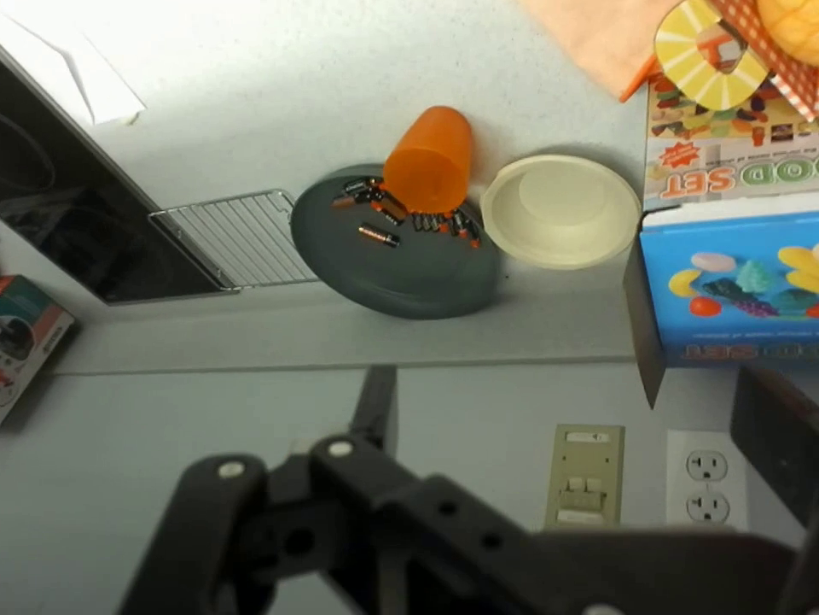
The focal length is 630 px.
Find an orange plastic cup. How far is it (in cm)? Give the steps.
Pixel: (427, 165)
Opposite edges: (422, 213), (433, 107)
Apparent size = √((433 - 422)² + (213 - 107)²) = 107 px
Actual size ≈ 9.9 cm
Distance = focal length × actual size / apparent size = 630 × 9.9 / 107 = 58.3 cm
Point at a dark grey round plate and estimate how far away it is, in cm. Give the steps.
Pixel: (424, 280)
Opposite edges: (304, 193), (481, 308)
Apparent size = √((481 - 304)² + (308 - 193)²) = 211 px
Actual size ≈ 26.0 cm
Distance = focal length × actual size / apparent size = 630 × 26.0 / 211 = 77.6 cm
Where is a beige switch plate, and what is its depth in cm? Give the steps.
Pixel: (587, 453)
Opposite edges: (550, 475), (621, 478)
Apparent size = √((621 - 550)² + (478 - 475)²) = 71 px
Actual size ≈ 6.9 cm
Distance = focal length × actual size / apparent size = 630 × 6.9 / 71 = 61.2 cm
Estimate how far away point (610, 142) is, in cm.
58.8
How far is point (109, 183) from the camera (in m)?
0.810
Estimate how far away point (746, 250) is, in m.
0.418
